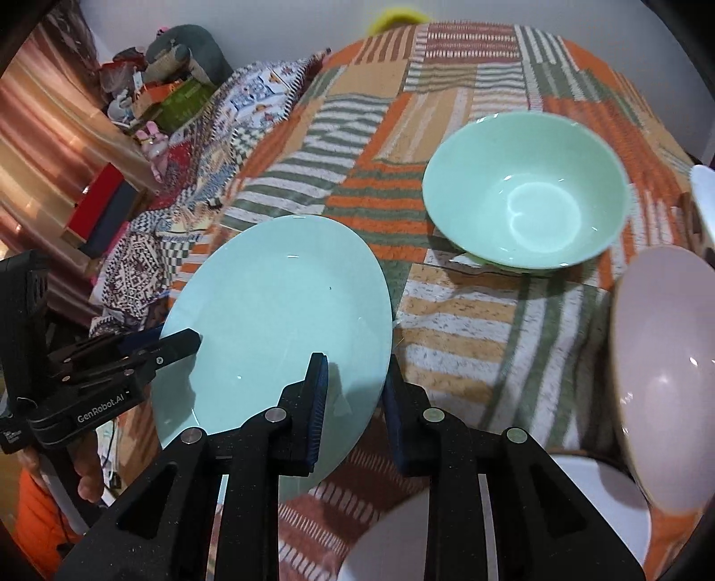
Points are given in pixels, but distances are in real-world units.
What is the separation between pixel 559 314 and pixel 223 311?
224 mm

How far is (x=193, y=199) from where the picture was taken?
0.464m

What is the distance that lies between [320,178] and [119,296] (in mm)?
552

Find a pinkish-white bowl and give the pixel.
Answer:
(657,362)

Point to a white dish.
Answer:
(609,500)

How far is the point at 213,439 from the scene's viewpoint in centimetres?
7.2

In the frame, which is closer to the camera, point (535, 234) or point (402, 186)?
point (535, 234)

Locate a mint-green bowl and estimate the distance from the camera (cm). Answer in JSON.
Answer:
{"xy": [527, 192], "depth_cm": 17.1}

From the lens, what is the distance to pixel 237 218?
0.947 feet

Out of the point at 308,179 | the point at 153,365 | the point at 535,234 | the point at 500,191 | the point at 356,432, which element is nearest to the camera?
the point at 356,432

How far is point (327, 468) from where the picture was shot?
10.6 centimetres

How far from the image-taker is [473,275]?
172 millimetres

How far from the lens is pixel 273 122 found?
1.440 ft

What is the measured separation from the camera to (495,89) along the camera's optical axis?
10.10 inches

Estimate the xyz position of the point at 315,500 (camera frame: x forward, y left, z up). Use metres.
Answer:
(0.156, 0.024, -0.145)

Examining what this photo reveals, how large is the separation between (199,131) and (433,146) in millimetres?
631

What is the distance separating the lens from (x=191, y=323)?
18.9 centimetres

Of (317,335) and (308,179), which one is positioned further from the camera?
(308,179)

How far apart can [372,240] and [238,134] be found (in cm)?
39.5

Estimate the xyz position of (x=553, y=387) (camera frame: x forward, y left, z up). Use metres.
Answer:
(0.114, -0.111, -0.049)
